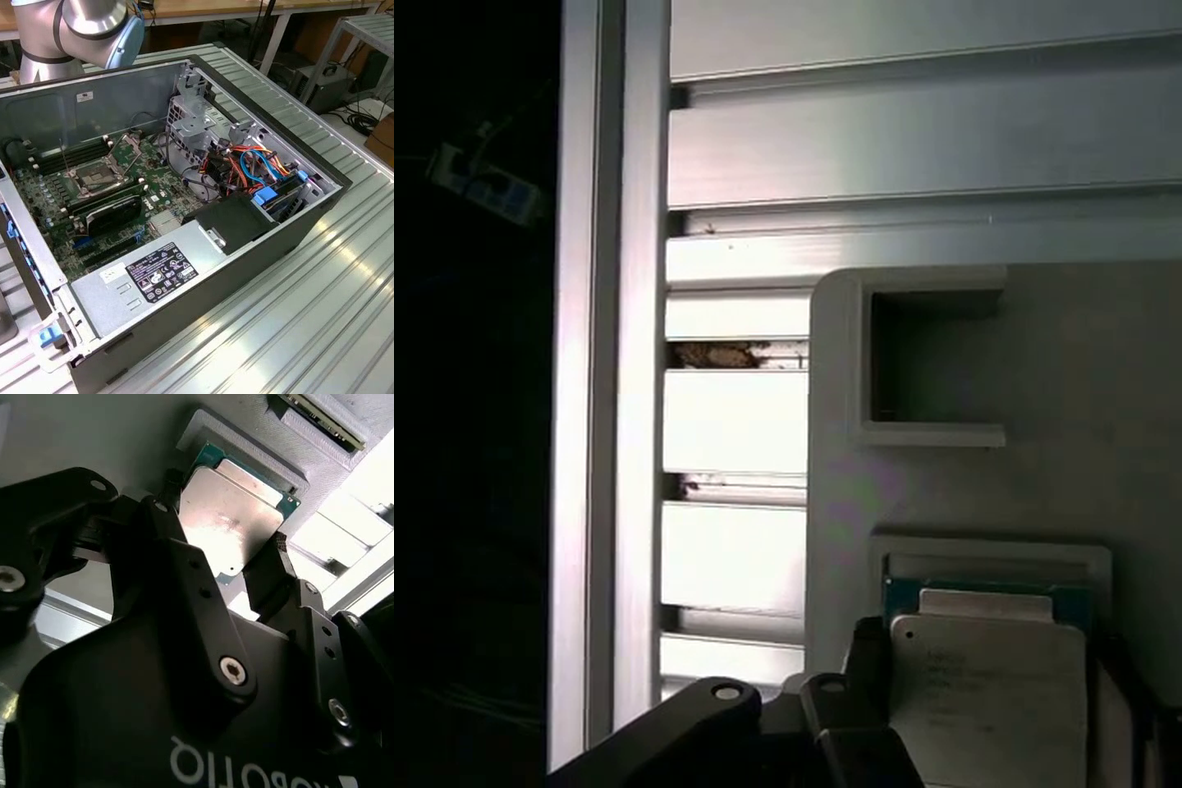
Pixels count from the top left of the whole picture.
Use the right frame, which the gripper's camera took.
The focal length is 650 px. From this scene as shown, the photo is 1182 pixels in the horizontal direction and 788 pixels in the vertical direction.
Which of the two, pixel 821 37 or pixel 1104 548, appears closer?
pixel 1104 548

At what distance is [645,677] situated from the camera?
0.636 feet

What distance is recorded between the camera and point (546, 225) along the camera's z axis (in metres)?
1.08

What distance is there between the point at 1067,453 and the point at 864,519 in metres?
0.06

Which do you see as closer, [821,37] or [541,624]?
[821,37]

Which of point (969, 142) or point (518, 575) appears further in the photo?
point (518, 575)

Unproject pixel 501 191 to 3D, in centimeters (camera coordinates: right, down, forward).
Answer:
(-49.0, -34.7, 110.0)

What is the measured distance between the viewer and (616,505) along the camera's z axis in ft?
0.65

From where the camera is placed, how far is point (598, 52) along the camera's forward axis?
203 mm

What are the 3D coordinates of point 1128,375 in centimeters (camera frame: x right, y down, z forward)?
(8.5, -0.5, 16.4)

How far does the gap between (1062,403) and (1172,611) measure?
0.06 meters

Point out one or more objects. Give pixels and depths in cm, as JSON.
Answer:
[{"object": "cpu", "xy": [989, 698], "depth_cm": 14.4}, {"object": "holder", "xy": [1169, 412], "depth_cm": 16.2}]

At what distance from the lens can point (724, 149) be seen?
0.642 ft

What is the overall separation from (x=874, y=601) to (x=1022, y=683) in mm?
41

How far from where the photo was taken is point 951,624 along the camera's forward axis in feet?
0.48

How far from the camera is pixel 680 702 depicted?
0.359 ft

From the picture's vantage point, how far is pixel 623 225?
0.660 ft

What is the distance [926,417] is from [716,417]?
6.1 cm
